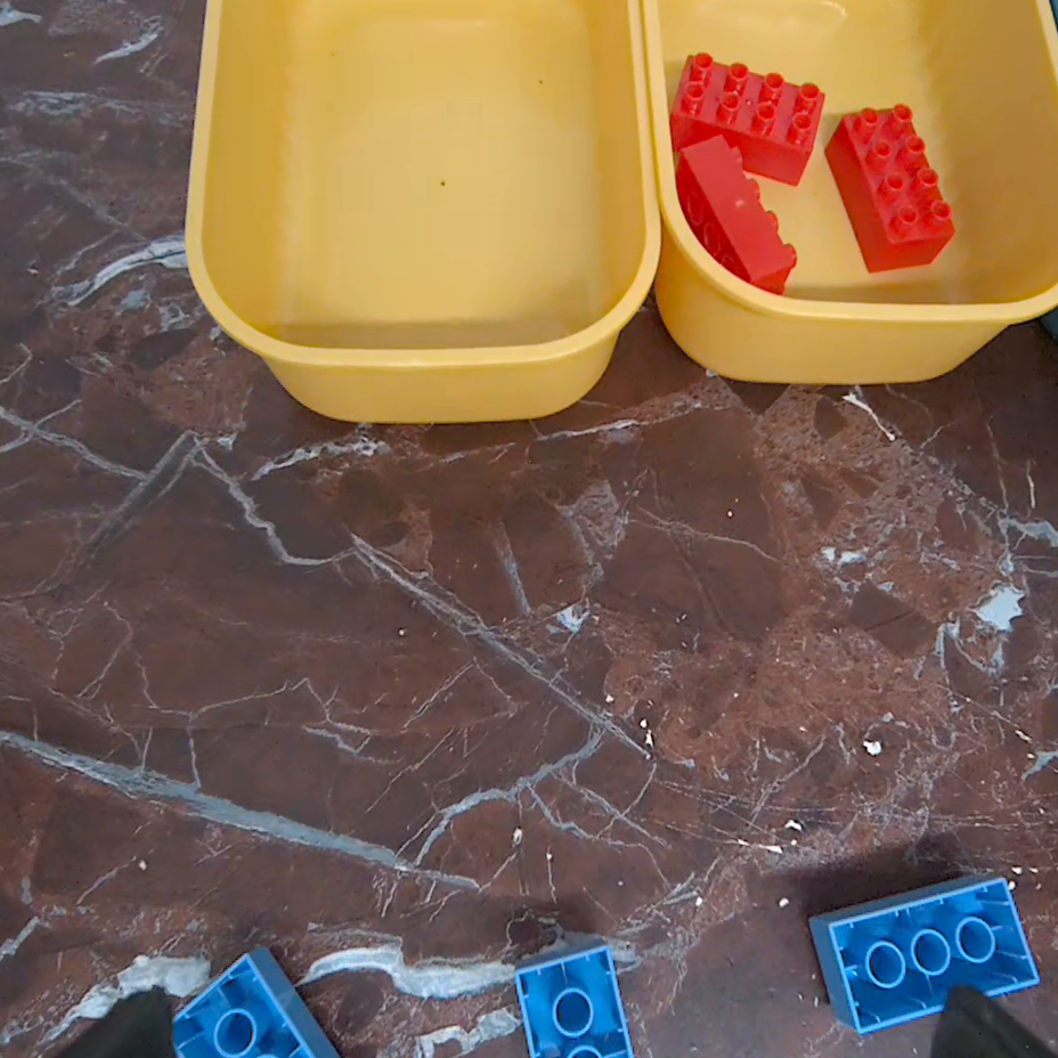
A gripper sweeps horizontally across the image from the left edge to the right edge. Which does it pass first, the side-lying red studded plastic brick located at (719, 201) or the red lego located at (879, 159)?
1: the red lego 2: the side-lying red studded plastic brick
2
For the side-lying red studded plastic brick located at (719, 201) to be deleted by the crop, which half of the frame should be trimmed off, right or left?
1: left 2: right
2
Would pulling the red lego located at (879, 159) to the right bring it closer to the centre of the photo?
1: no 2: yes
1
